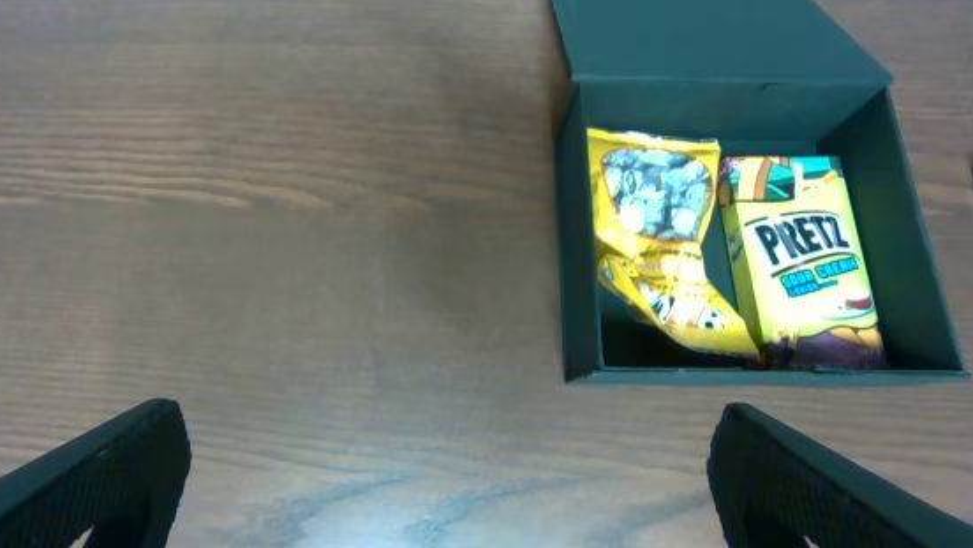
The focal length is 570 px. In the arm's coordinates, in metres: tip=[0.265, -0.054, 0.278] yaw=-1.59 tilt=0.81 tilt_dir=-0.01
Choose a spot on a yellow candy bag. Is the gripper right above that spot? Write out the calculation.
Yellow candy bag: pixel (653, 171)
Where the gripper would land: (442, 438)
Error right in the image ≈ 0.139 m
Error up in the image ≈ 0.171 m
Image right, in the arm's axes = (cos(yaw), sin(yaw)) = (cos(-1.59), sin(-1.59)) = (-0.019, -1.000)
Image up, in the arm's axes = (-sin(yaw), cos(yaw)) = (1.000, -0.019)
Move = error right · image right + error up · image up = 0.139 · (-0.019, -1.000) + 0.171 · (1.000, -0.019) = (0.168, -0.142) m
New position = tip + move = (0.265, -0.054) + (0.168, -0.142) = (0.433, -0.196) m
Distance to move = √(0.168² + (-0.142)²) = 0.220 m
Lined up (within 0.02 m)? 0.220 ≥ 0.02, so no
